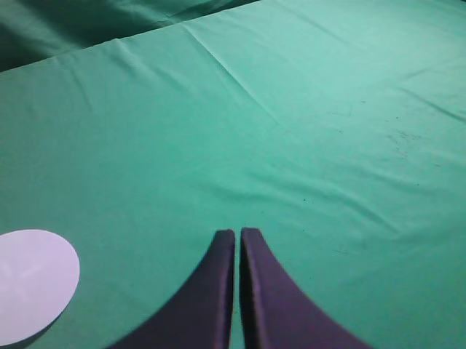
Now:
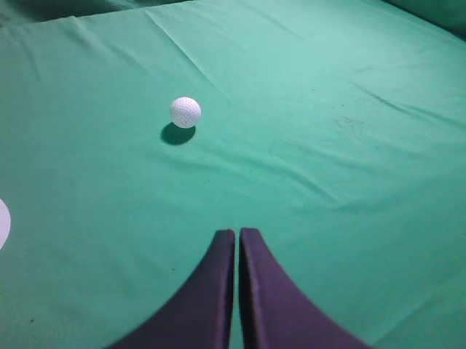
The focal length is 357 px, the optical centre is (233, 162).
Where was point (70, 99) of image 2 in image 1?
[121, 130]
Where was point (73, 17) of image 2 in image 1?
[116, 39]
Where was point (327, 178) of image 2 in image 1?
[385, 204]
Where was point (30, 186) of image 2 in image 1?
[92, 226]
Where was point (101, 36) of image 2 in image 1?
[144, 58]
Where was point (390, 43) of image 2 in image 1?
[444, 40]
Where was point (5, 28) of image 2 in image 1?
[55, 57]
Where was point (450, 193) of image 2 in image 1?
out of view
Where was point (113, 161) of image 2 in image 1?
[168, 195]
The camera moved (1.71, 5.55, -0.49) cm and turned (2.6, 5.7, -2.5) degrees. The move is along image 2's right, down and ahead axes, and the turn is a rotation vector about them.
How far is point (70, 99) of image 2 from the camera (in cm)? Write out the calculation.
In image 1: (121, 130)
Lens distortion: small
Without the rotation = (121, 130) rotated by (-2.6, -5.7, 2.5) degrees = (82, 140)
Disparity in y = 140 - 99 = 41 px
Pixels from centre = 140 - 162 = -22 px
Depth = (focal length * move down - pixels from centre * move ahead) / disparity = (357 * 5.55 - (-22) * (-0.49)) / 41 = (1981.35 - 10.78) / 41 = 1970.57 / 41 = 48.1 cm
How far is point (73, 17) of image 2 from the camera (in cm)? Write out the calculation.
In image 1: (116, 39)
Lens distortion: small
Without the rotation = (116, 39) rotated by (-2.6, -5.7, 2.5) degrees = (83, 47)
Disparity in y = 47 - 17 = 30 px
Pixels from centre = 47 - 162 = -115 px
Depth = (focal length * move down - pixels from centre * move ahead) / disparity = (357 * 5.55 - (-115) * (-0.49)) / 30 = (1981.35 - 56.35) / 30 = 1925 / 30 = 64.2 cm
